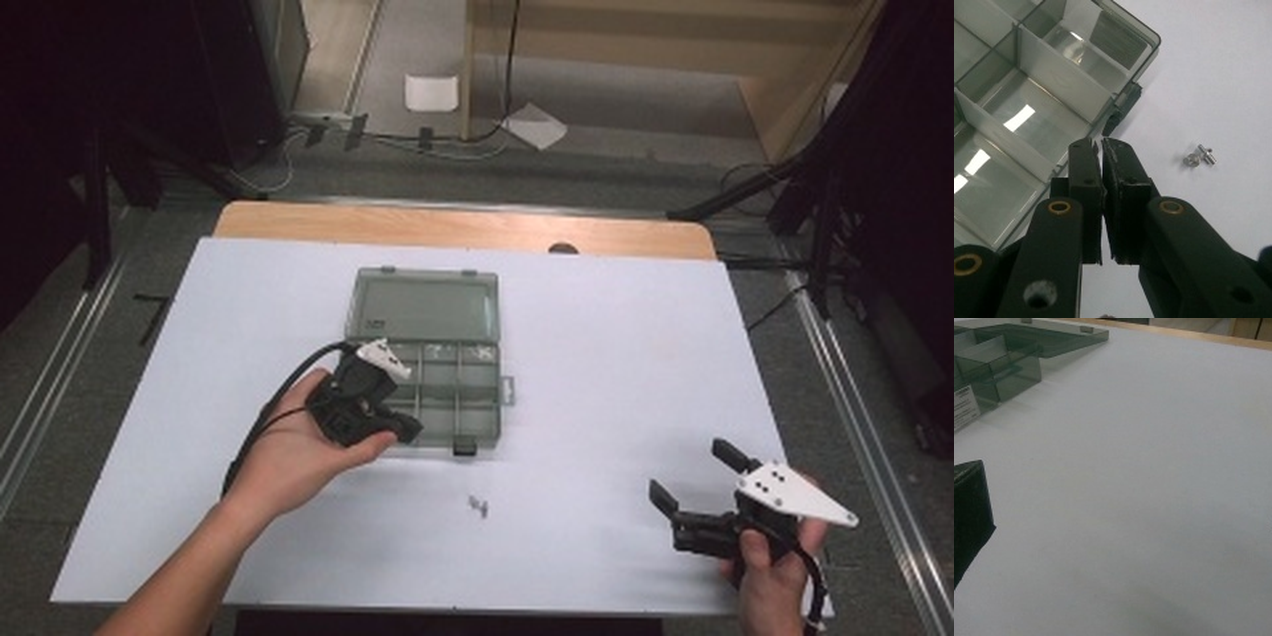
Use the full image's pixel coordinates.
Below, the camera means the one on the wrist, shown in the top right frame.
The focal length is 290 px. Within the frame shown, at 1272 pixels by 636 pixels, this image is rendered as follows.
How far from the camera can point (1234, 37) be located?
0.818 feet

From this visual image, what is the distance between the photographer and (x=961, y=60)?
16.9 centimetres

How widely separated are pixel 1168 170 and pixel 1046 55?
108 mm

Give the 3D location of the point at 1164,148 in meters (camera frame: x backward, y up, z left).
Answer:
(-0.203, 0.007, -0.034)

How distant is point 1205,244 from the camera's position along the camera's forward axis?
0.210ft

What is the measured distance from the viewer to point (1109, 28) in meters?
0.180

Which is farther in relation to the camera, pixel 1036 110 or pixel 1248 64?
pixel 1248 64

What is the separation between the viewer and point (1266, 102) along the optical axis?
24.3 cm

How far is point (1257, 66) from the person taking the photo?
0.817 feet

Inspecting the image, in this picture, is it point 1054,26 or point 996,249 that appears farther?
point 1054,26

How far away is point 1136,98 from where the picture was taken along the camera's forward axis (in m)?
0.167

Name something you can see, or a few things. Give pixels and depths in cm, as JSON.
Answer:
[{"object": "box", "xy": [1041, 107], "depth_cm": 17.9}]

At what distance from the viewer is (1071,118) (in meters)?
0.184

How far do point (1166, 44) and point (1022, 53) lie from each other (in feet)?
0.378

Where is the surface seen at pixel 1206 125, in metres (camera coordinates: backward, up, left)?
(-0.219, 0.024, -0.066)

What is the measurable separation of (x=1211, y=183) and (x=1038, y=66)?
13.9cm

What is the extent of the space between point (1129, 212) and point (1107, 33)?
0.142 meters

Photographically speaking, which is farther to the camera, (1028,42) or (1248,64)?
(1248,64)
